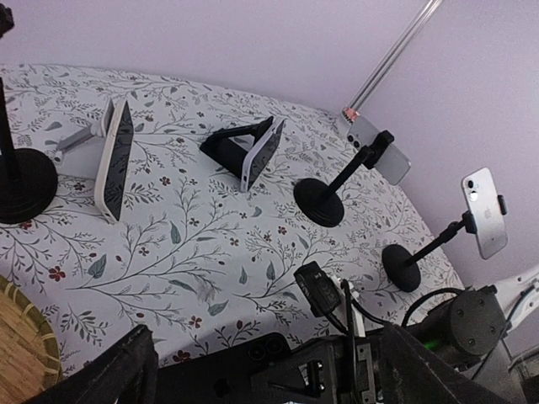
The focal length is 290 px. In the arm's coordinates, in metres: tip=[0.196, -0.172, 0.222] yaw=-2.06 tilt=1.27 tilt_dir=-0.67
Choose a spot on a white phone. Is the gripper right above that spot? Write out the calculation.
White phone: pixel (261, 153)
Going straight down, the gripper lands at: (162, 386)
Offset right in the image ≈ 0.072 m
Offset up in the image ≈ 0.335 m
Image right, in the arm's axes = (cos(yaw), sin(yaw)) = (cos(-2.06), sin(-2.06)) = (-0.470, -0.883)
Image up, in the arm's axes = (-sin(yaw), cos(yaw)) = (0.883, -0.470)
Move = offset right × image right + offset up × image up = 0.072 × (-0.470, -0.883) + 0.335 × (0.883, -0.470) = (0.262, -0.221) m
Target = tip + move = (0.196, -0.172) + (0.262, -0.221) = (0.458, -0.393) m
Length of the move = √(0.262² + (-0.221)²) = 0.343 m
Lined up (within 0.02 m)? 0.343 ≥ 0.02, so no
